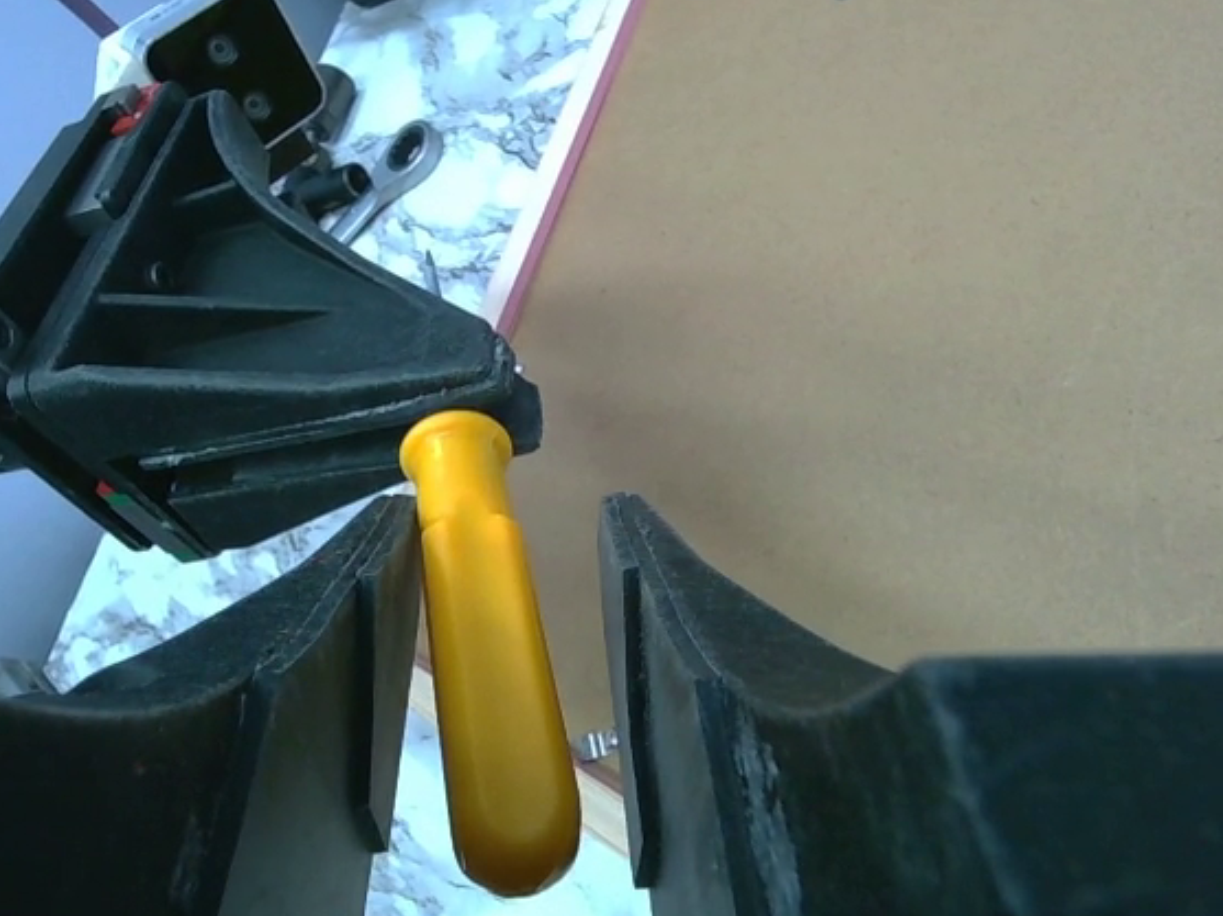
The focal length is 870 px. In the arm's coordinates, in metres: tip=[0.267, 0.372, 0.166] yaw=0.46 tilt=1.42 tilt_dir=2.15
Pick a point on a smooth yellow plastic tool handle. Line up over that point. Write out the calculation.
Smooth yellow plastic tool handle: at (486, 708)
Spot straight below the gripper: (816, 655)
Offset right in the picture: about 0.014 m (as if seen from straight overhead; perspective puts the point's pixel left of the landing spot)
Offset up in the picture: about -0.036 m
Picture right, in the arm's axes = (cos(yaw), sin(yaw)) = (cos(0.46), sin(0.46)) = (0.896, 0.444)
Picture up, in the arm's axes = (-sin(yaw), cos(yaw)) = (-0.444, 0.896)
Move = offset right * picture right + offset up * picture up = 0.014 * (0.896, 0.444) + (-0.036) * (-0.444, 0.896) = (0.029, -0.026) m
Target = tip + move = (0.267, 0.372) + (0.029, -0.026) = (0.296, 0.346) m
Length of the move = sqrt(0.029^2 + (-0.026)^2) = 0.039 m
Already lined up (within 0.02 m)? 0.039 >= 0.02, so no
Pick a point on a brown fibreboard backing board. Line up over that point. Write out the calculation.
Brown fibreboard backing board: at (936, 313)
Spot straight below the gripper: (816, 655)
Offset right in the picture: about 0.055 m
Offset up in the picture: about 0.092 m
Picture right, in the arm's axes = (cos(yaw), sin(yaw)) = (cos(0.46), sin(0.46)) = (0.896, 0.444)
Picture up, in the arm's axes = (-sin(yaw), cos(yaw)) = (-0.444, 0.896)
Move = offset right * picture right + offset up * picture up = 0.055 * (0.896, 0.444) + 0.092 * (-0.444, 0.896) = (0.008, 0.107) m
Target = tip + move = (0.267, 0.372) + (0.008, 0.107) = (0.275, 0.479) m
Length of the move = sqrt(0.008^2 + 0.107^2) = 0.107 m
Already lined up (within 0.02 m)? 0.107 >= 0.02, so no
